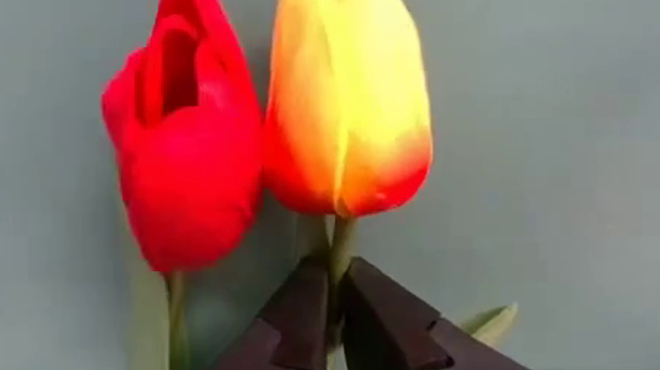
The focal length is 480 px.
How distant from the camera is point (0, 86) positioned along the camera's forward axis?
0.317ft

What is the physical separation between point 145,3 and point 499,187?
0.090 meters

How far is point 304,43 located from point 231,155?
22 mm

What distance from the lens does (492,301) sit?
0.128 m

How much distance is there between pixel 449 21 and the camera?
0.104 m

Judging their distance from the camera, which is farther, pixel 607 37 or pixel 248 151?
pixel 607 37

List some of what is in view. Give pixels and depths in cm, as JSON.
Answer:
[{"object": "red tulip", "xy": [185, 121], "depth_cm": 7.7}, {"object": "yellow-orange tulip", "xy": [347, 84], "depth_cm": 7.7}]

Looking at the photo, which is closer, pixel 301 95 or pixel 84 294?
pixel 301 95

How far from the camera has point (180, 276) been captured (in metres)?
0.108

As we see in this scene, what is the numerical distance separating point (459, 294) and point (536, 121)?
47 mm

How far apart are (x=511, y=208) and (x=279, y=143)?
6.7 cm

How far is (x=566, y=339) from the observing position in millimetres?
135

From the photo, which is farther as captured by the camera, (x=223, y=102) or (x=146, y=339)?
(x=146, y=339)

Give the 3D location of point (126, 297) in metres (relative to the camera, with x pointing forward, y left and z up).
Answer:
(0.116, 0.051, -0.028)

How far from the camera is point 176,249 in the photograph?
0.082 metres

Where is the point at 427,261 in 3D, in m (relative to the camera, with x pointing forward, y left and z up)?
(0.122, -0.024, -0.019)

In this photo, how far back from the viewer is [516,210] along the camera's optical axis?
12.1cm

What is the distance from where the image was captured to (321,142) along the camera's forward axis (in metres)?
0.079
